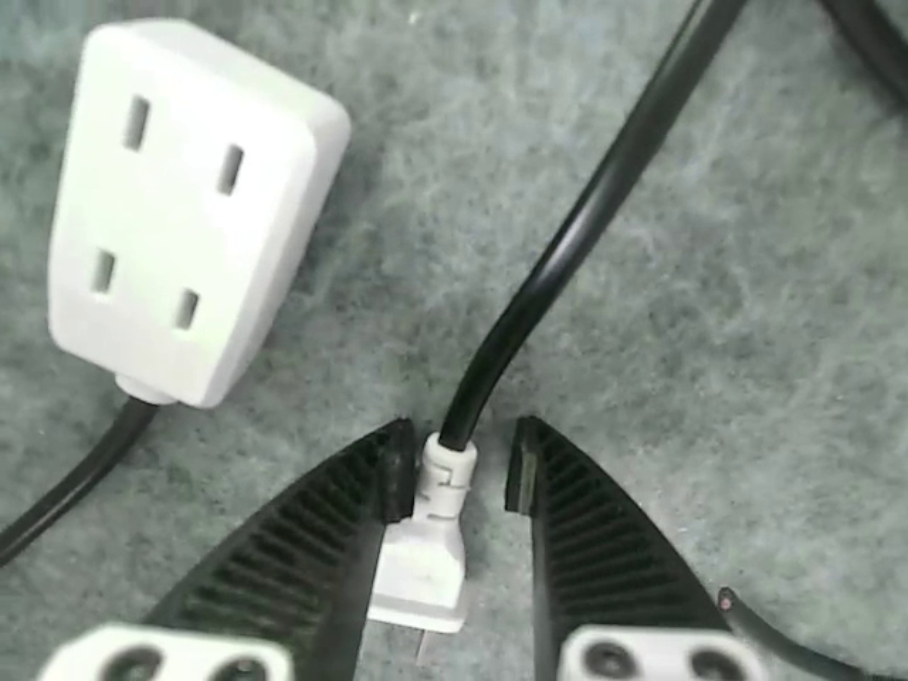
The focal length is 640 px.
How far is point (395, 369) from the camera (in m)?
0.116
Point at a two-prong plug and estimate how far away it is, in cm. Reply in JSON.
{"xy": [422, 561], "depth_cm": 12.0}
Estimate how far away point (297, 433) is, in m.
0.121
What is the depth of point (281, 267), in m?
0.090
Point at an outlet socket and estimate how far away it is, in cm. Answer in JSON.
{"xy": [178, 213], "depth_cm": 8.3}
